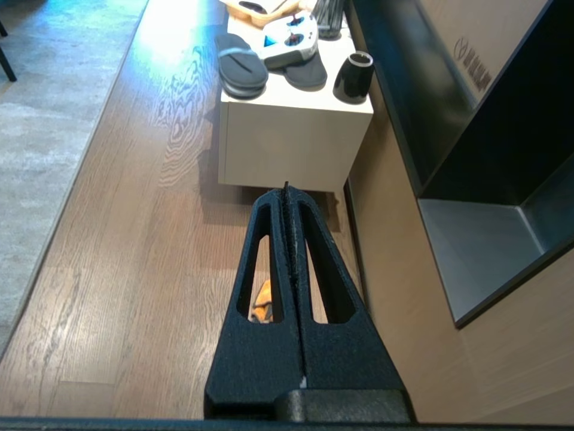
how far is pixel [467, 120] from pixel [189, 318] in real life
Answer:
About 78.2 cm
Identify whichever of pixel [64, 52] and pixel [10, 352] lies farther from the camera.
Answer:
Pixel [64, 52]
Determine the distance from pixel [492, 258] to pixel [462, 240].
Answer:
About 6.3 cm
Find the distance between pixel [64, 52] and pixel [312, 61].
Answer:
About 123.5 cm
